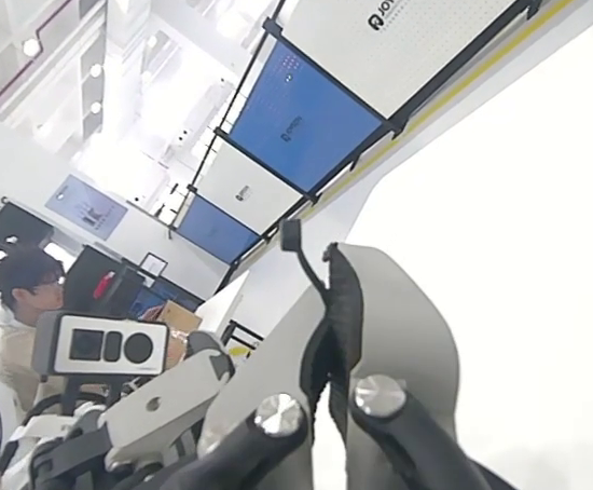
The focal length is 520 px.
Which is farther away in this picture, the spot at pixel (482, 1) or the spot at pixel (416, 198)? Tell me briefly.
the spot at pixel (482, 1)
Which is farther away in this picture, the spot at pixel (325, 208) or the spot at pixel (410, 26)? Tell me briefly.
the spot at pixel (325, 208)
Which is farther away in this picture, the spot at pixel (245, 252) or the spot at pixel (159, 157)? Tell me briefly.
the spot at pixel (159, 157)
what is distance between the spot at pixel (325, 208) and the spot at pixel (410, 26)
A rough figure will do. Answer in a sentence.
I get 1.5 metres.
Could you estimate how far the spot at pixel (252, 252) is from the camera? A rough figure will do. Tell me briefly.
About 5.3 metres from the camera.
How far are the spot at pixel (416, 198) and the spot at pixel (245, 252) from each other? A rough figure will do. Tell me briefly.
roughly 4.7 metres
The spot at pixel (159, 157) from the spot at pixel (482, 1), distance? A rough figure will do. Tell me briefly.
Around 4.8 metres.
